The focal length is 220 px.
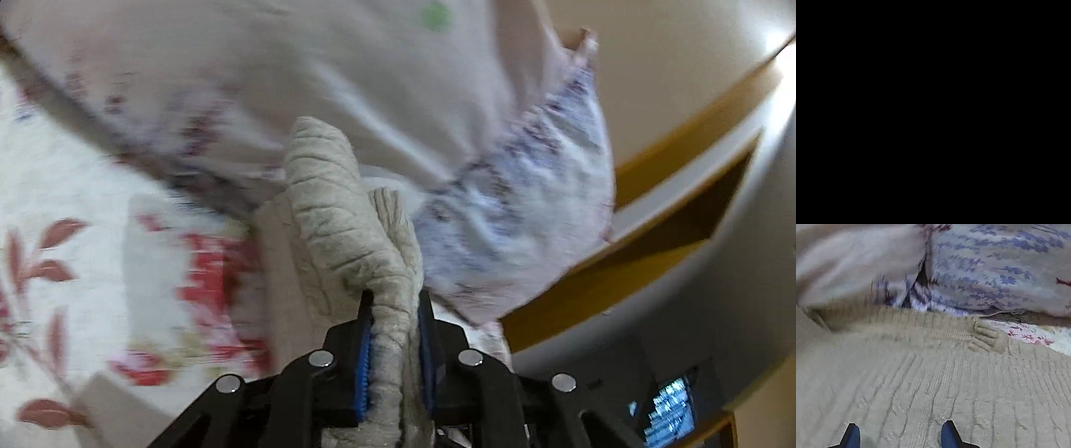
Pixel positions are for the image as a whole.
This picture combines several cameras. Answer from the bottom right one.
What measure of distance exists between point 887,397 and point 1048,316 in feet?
0.704

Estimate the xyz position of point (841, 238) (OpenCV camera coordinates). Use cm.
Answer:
(-9.1, -10.8, 19.8)

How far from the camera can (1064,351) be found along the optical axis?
7.56 inches

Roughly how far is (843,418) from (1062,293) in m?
0.255

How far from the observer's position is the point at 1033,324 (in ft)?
0.745

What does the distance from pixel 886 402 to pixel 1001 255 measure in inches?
7.14

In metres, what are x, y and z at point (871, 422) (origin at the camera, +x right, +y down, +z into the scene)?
(-0.037, 0.052, 0.117)

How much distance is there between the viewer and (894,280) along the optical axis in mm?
227

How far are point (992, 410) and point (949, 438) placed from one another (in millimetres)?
47

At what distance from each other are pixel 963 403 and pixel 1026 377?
62 millimetres

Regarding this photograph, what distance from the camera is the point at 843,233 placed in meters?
0.198

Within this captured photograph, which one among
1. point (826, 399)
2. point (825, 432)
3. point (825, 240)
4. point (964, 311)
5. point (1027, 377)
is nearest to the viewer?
point (825, 432)

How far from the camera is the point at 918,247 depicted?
0.236 m

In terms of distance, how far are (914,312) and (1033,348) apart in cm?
12.6

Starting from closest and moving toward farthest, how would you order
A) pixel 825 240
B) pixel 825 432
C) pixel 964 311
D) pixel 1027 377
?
pixel 825 432 < pixel 1027 377 < pixel 825 240 < pixel 964 311

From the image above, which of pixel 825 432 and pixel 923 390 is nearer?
pixel 825 432

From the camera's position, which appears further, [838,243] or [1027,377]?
[838,243]

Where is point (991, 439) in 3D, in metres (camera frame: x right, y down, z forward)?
(0.036, 0.057, 0.111)

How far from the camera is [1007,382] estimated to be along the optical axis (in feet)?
0.510

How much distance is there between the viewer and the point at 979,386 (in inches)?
5.93

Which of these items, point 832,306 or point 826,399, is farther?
point 832,306

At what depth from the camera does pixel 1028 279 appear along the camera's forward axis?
215 millimetres

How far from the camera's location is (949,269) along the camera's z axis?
0.230m
